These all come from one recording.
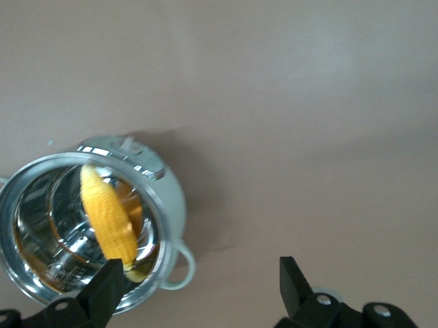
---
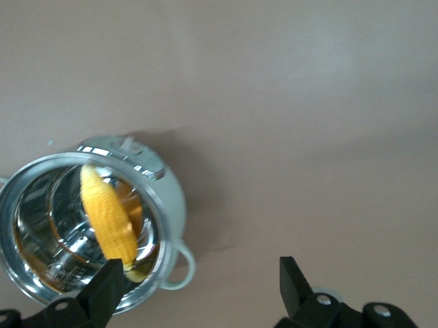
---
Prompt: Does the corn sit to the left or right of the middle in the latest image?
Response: Left

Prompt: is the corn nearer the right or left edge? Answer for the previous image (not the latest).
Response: Left

